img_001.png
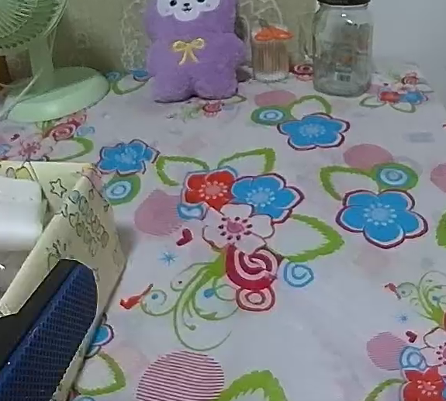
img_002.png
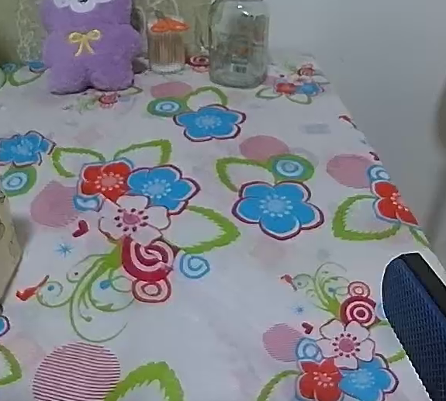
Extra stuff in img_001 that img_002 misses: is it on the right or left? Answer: Left.
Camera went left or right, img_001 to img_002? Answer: Right.
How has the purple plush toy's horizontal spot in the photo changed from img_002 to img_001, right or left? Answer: Right.
